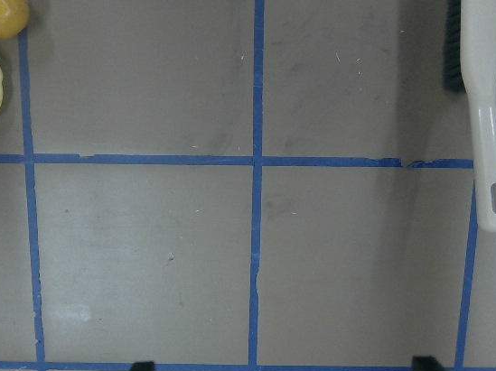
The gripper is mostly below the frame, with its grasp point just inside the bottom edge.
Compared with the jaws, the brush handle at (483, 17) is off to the right.
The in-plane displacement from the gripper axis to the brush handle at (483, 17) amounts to 19.7 cm right and 21.5 cm up.
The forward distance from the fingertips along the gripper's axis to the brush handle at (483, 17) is 24.2 cm.
